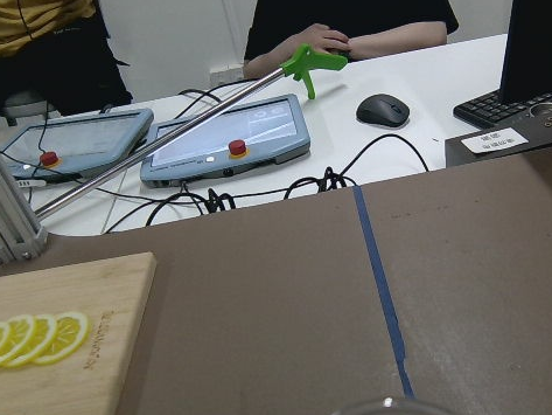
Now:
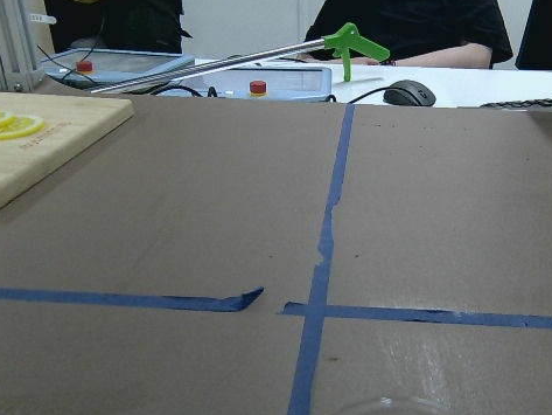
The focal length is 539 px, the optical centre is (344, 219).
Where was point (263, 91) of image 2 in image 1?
[243, 151]
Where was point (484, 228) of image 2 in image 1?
[546, 356]
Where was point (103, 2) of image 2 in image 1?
[24, 51]
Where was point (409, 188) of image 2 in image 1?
[459, 313]
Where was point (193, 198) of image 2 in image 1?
[272, 385]
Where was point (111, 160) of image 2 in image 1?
[170, 346]
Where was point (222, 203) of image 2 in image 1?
[302, 386]
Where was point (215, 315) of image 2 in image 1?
out of view
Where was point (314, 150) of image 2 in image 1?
[351, 274]
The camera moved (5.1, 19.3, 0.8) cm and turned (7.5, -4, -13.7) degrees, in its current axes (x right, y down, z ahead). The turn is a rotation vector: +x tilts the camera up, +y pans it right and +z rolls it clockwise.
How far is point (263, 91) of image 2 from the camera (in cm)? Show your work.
Same point in image 1: (243, 151)
Lens distortion: small
Without the rotation = (243, 151) rotated by (-7.5, 4, 13.7) degrees = (292, 205)
Disparity in y = 205 - 91 = 114 px
Pixels from centre = 205 - 219 = -14 px
Depth = (focal length * move down - pixels from centre * move ahead) / disparity = (539 * 19.3 - (-14) * 0.8) / 114 = (10402.7 - (-11.2)) / 114 = 10413.9 / 114 = 91.3 cm
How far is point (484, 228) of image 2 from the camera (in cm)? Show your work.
Same point in image 1: (546, 356)
Lens distortion: small
Without the rotation = (546, 356) rotated by (-7.5, 4, 13.7) degrees = (551, 492)
Disparity in y = 492 - 228 = 264 px
Pixels from centre = 492 - 219 = 273 px
Depth = (focal length * move down - pixels from centre * move ahead) / disparity = (539 * 19.3 - 273 * 0.8) / 264 = (10402.7 - 218.4) / 264 = 10184.3 / 264 = 38.6 cm
